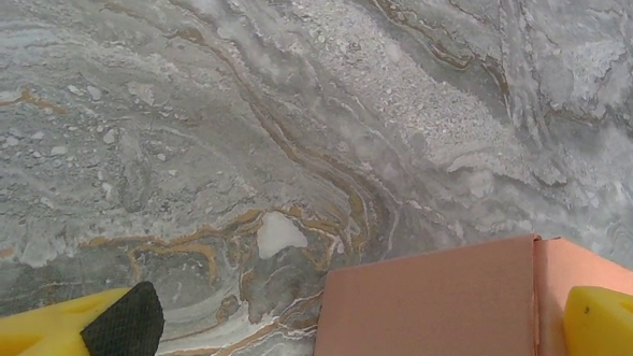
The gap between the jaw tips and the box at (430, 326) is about 3.3 cm.
